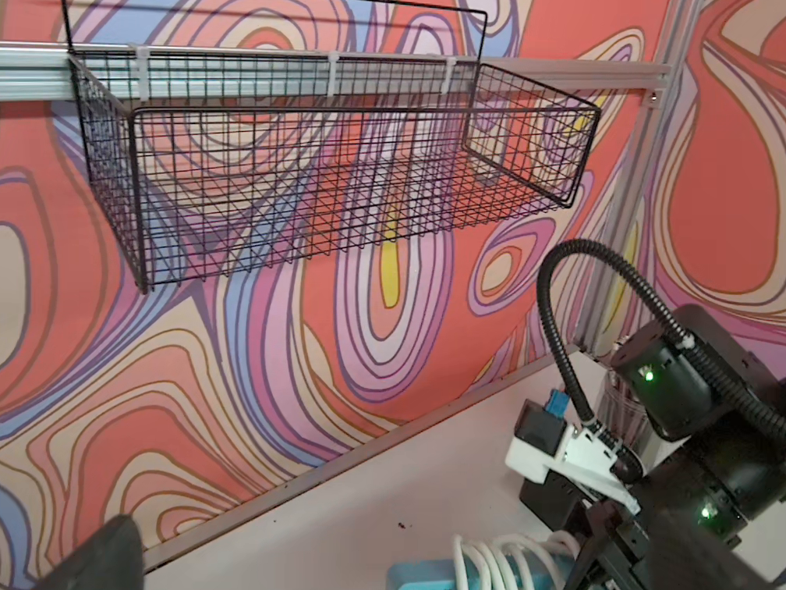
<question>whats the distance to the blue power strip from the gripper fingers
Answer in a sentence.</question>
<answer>The Euclidean distance from the gripper fingertips to the blue power strip is 314 millimeters.</answer>
